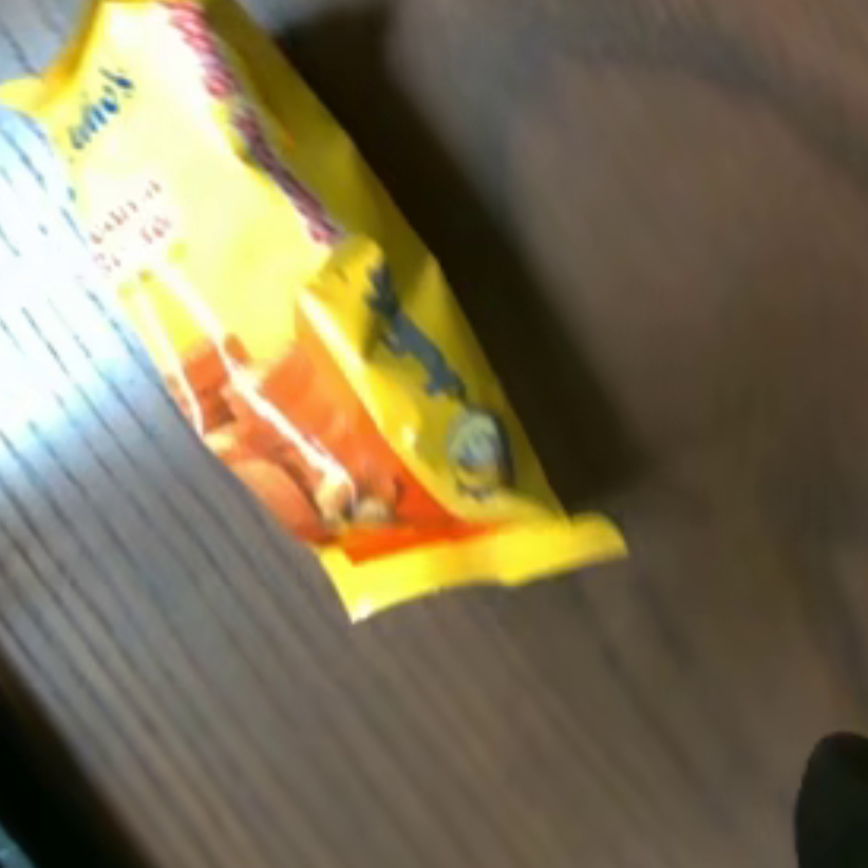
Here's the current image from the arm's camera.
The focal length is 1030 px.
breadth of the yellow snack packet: 4.5 centimeters
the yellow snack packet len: 10.9 centimeters
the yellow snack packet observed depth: 15.0 centimeters
